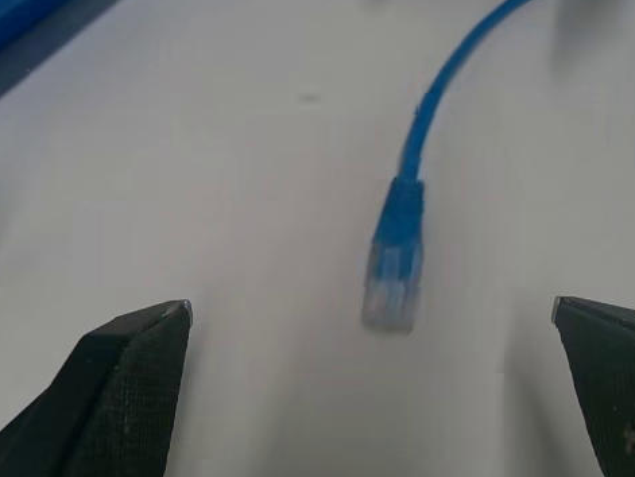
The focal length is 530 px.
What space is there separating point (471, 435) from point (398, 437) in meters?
0.015

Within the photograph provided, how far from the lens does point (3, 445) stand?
6.1cm

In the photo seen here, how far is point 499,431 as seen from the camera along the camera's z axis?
0.106 metres

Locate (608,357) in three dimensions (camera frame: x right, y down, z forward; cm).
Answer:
(4.5, 1.8, 7.9)

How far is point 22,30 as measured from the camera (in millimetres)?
211

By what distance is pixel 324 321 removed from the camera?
0.403ft

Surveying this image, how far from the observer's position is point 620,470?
0.245ft

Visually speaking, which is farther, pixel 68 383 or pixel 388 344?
pixel 388 344

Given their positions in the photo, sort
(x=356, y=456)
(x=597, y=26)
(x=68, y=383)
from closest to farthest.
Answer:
1. (x=68, y=383)
2. (x=356, y=456)
3. (x=597, y=26)

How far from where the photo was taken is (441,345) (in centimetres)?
11.8

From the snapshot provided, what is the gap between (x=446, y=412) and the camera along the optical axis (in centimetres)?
10.9

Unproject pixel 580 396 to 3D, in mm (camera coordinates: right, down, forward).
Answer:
(45, 27, 87)

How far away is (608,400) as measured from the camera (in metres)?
0.079

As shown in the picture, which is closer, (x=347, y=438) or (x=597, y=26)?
(x=347, y=438)

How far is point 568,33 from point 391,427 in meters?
0.148

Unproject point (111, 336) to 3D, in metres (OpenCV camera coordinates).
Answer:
(-0.030, 0.014, 0.076)

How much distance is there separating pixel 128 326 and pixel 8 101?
14.9 cm

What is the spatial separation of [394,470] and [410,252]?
2.00 inches

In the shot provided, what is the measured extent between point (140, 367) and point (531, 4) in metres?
0.183

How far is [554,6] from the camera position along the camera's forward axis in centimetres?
18.9

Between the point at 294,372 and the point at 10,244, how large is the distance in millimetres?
91

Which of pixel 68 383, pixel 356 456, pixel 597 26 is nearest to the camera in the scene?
pixel 68 383
